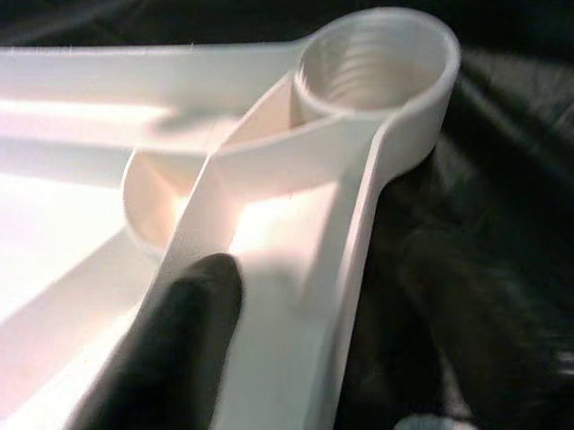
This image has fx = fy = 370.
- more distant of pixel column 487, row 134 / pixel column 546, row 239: Pixel column 487, row 134.
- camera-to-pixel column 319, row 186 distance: 16 cm.
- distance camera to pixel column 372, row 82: 17 cm.
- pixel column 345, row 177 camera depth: 15 cm.
